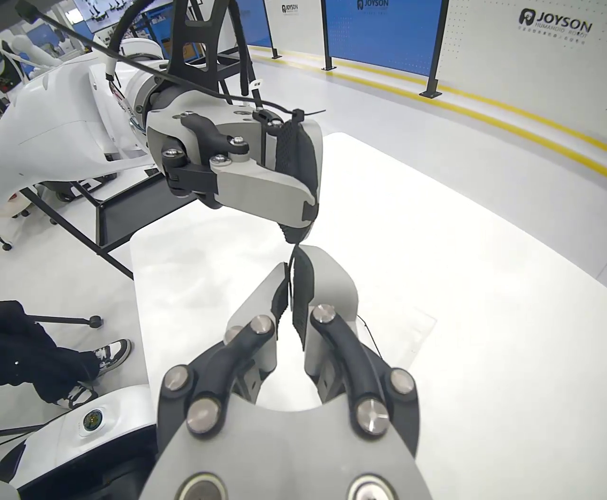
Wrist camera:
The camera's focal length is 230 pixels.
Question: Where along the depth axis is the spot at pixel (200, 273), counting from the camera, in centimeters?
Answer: 38.5 cm.

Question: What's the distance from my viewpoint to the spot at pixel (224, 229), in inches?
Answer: 17.1 in.

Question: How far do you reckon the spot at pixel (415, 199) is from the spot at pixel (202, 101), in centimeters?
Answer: 39.4 cm.

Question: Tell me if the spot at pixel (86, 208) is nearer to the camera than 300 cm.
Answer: Yes.

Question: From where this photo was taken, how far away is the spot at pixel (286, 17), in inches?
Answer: 76.4 in.

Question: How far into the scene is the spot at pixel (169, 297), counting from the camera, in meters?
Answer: 0.366 m.

